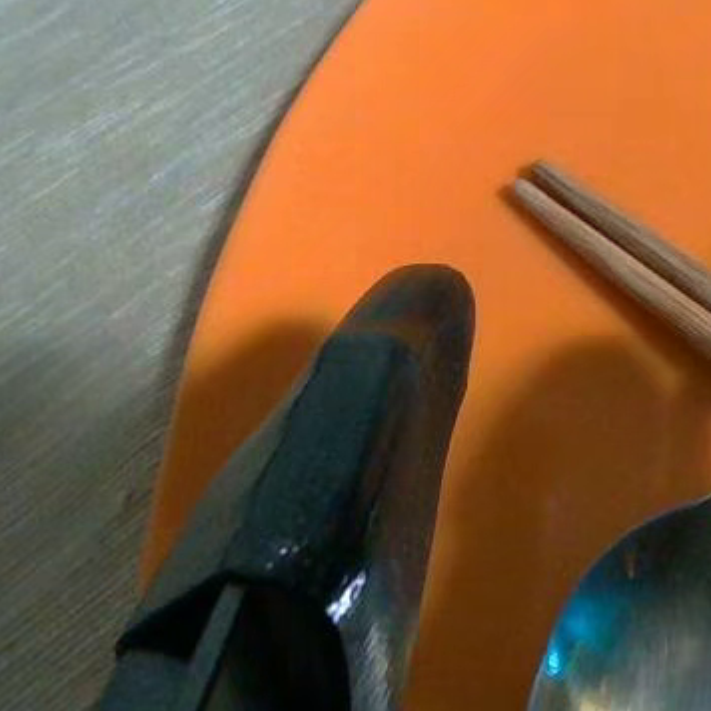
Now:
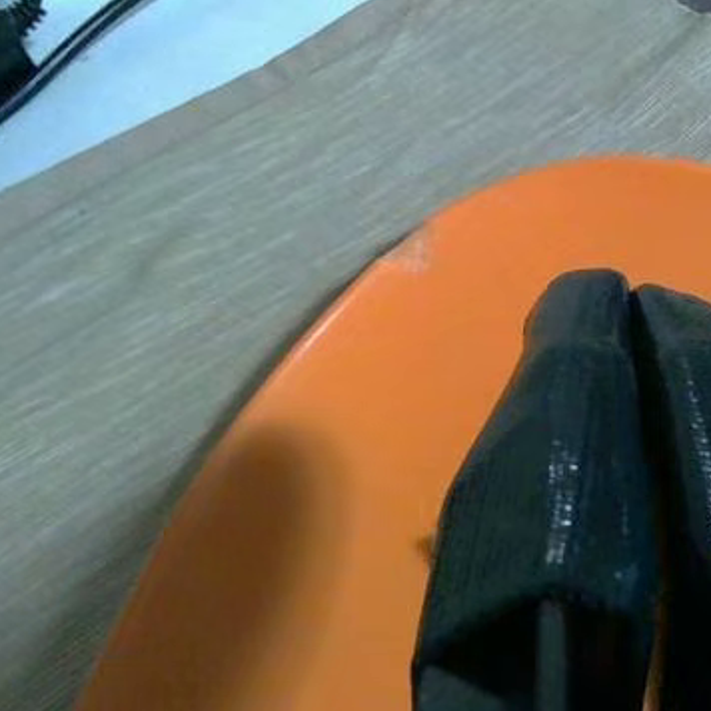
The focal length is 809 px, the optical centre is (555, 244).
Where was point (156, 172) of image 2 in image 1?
out of view
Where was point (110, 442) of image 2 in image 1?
[209, 96]
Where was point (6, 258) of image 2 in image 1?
out of view
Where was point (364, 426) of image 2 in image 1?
[470, 60]
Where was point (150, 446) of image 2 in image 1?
[249, 96]
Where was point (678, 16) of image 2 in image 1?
out of view
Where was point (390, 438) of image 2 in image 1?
[499, 70]
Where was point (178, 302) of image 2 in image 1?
out of view
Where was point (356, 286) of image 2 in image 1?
out of view
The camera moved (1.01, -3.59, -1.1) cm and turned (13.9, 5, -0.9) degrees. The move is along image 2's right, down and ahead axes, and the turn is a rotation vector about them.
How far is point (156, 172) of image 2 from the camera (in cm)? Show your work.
Match in image 1: out of view, so can't triangulate
Depth ≈ 24.3 cm
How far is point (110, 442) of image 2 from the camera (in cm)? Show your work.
Match in image 1: (209, 96)
Lens distortion: small
With the camera's turn undone = (209, 96) rotated by (-13.9, -5, 0.9) degrees = (129, 286)
Parallax in y = 286 − 442 = -156 px
Pixels from centre = 286 − 244 = 42 px
Depth = (focal length × move down − pixels from centre × move ahead) ÷ parallax = (809 × (-3.59) − 42 × (-1.1)) ÷ (-156) = (-2904.31 − (-46.2)) ÷ (-156) = -2858.11 ÷ (-156) = 18.3 cm
